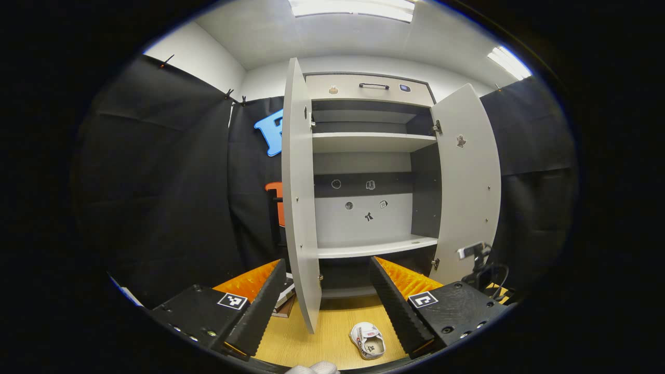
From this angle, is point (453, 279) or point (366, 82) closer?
point (453, 279)

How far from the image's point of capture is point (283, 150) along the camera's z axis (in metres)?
0.241

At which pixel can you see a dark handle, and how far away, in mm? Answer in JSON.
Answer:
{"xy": [373, 86], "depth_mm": 522}

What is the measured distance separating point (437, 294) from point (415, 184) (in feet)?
2.519

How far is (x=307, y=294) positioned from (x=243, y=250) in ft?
2.905

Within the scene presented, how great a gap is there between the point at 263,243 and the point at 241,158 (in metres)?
0.637

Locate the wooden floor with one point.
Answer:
(332, 332)

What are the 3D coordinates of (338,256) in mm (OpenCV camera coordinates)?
(22, 242, 477)

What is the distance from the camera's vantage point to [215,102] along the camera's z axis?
29.02 inches

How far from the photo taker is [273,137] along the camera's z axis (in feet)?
3.317

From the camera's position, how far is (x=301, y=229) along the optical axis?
11.23 inches

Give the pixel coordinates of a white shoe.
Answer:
(368,340)

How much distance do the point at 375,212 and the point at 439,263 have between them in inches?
16.36

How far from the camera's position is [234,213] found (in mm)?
928

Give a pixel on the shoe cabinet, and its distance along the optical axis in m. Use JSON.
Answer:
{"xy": [371, 171], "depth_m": 0.787}

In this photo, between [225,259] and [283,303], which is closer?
[283,303]

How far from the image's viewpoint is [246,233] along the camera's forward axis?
93.8cm

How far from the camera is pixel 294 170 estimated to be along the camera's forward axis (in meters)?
0.269

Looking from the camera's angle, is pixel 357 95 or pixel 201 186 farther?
pixel 201 186

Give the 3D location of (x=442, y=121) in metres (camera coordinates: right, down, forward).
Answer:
(0.419, -0.287, 0.472)

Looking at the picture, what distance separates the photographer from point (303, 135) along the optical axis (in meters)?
0.349
